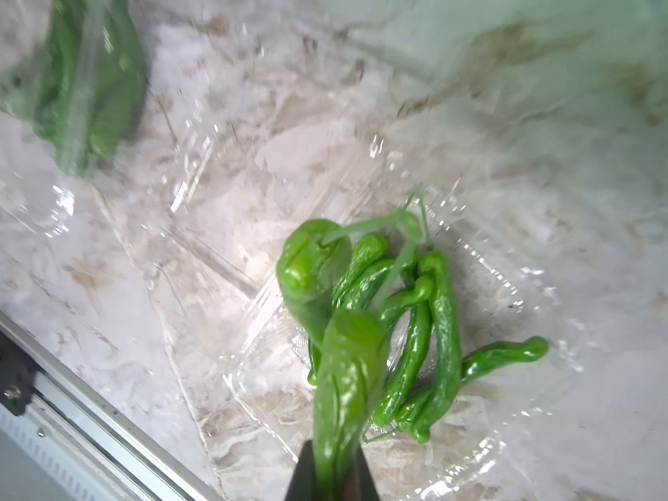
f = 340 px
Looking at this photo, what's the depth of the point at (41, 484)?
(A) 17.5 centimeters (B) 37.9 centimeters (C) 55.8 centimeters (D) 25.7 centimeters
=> B
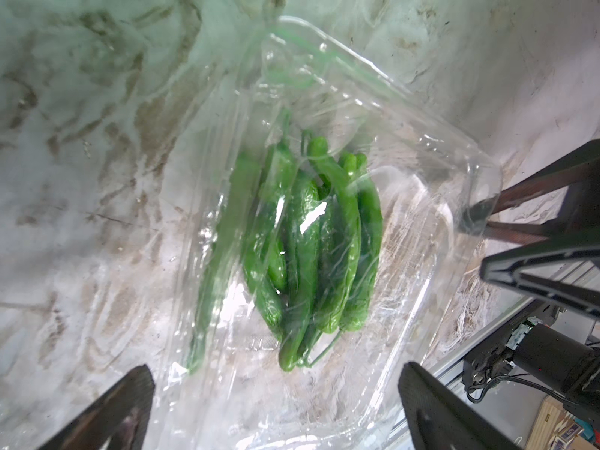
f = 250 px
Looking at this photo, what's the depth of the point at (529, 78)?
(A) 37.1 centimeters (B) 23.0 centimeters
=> B
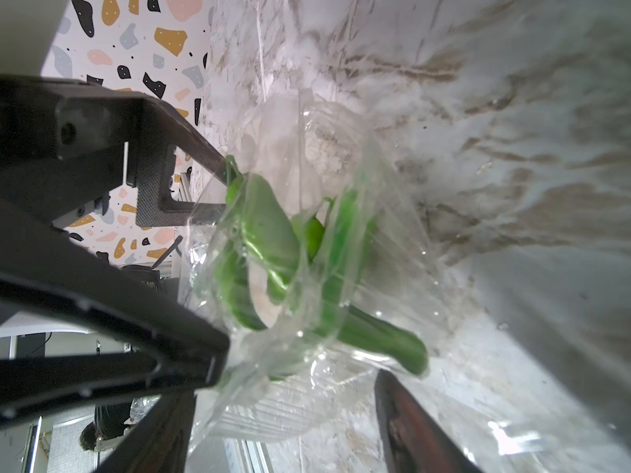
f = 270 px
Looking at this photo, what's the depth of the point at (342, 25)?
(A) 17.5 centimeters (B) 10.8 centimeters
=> A
